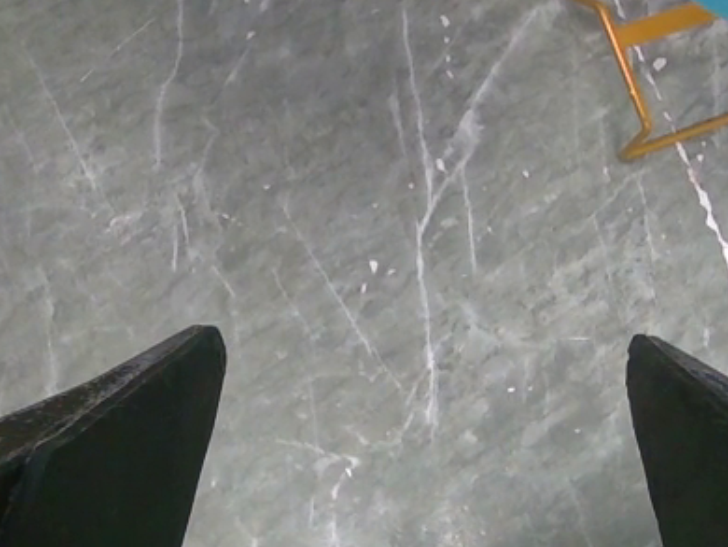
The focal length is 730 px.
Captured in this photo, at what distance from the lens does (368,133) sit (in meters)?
0.404

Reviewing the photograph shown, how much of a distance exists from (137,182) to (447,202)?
16.7 centimetres

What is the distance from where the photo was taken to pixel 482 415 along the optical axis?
40.1 centimetres

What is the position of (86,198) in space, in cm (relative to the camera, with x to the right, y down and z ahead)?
(-14.5, -4.0, 39.8)

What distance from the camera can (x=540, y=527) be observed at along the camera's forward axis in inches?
15.76

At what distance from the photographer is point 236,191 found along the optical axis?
0.401m

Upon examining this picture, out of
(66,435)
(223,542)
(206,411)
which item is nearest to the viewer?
(66,435)

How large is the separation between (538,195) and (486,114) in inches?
2.13

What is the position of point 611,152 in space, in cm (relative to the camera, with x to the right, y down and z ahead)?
(14.3, -7.0, 40.9)

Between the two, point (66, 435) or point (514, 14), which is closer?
point (66, 435)

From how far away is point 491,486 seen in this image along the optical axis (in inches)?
15.75

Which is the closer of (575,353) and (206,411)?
(206,411)

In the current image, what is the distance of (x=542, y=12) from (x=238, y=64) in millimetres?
175

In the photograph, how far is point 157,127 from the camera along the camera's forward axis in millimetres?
401

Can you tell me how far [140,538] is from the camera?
0.119m

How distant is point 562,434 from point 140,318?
237 mm

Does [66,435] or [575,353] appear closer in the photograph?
[66,435]

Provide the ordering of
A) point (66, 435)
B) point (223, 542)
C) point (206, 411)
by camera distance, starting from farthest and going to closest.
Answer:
point (223, 542) > point (206, 411) > point (66, 435)

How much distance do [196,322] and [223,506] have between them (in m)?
0.098

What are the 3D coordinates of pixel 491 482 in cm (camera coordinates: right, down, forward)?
(7.1, 11.5, 40.0)

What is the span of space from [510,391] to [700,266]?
133 millimetres

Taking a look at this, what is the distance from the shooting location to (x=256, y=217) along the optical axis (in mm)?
401

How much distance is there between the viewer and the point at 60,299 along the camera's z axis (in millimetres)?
396
